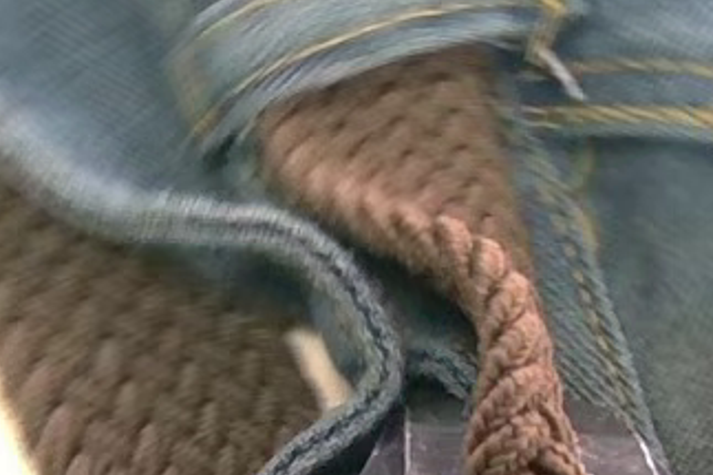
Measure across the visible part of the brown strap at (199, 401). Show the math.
Physical size ≈ 3.0 cm
Edge pixels: (33, 466), (294, 365)
Apparent size = √((294 - 33)² + (466 - 365)²) = 280 px
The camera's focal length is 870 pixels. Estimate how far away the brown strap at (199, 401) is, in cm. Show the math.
Distance = focal length × physical size / apparent size = 870 × 3.0 / 280 = 9.3 cm
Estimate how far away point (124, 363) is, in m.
0.097
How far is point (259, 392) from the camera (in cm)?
9.9
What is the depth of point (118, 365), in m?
0.096
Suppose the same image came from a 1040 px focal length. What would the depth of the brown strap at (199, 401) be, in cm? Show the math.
Distance = focal length × physical size / apparent size = 1040 × 3.0 / 280 = 11.1 cm
